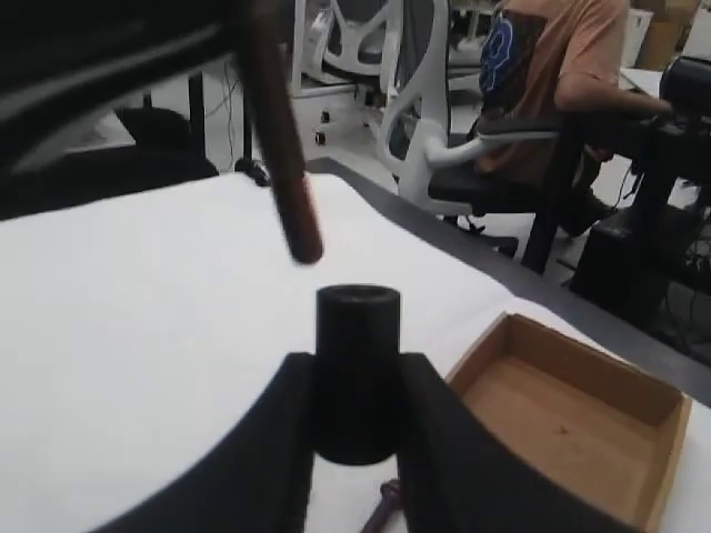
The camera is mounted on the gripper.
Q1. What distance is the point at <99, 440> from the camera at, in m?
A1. around 0.379 m

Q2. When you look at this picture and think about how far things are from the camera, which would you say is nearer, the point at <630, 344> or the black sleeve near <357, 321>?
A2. the black sleeve near <357, 321>

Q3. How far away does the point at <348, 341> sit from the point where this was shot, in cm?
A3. around 10.5 cm

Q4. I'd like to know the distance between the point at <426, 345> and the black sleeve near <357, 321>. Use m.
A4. around 0.412 m

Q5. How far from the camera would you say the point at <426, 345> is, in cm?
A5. around 50.3 cm

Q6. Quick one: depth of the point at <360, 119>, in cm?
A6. around 318.7 cm

